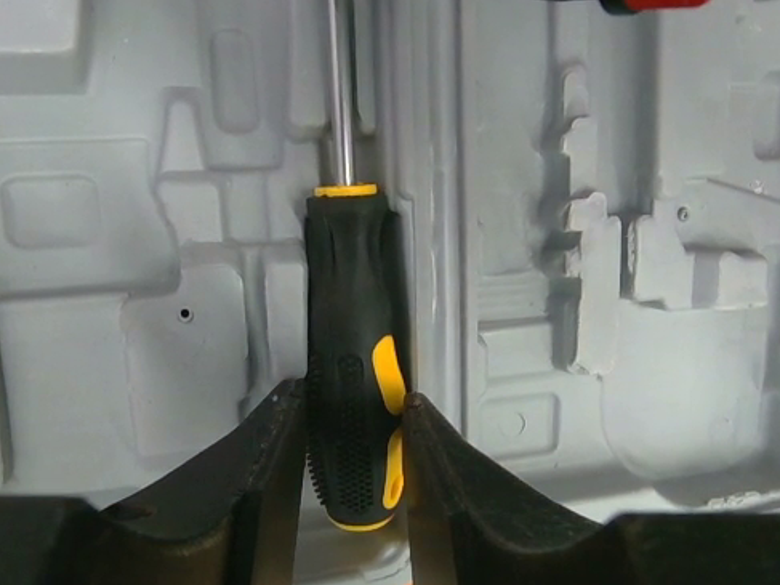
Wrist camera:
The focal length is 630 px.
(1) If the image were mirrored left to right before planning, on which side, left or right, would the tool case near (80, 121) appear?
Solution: Right
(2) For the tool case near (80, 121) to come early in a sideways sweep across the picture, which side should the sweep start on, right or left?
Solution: Left
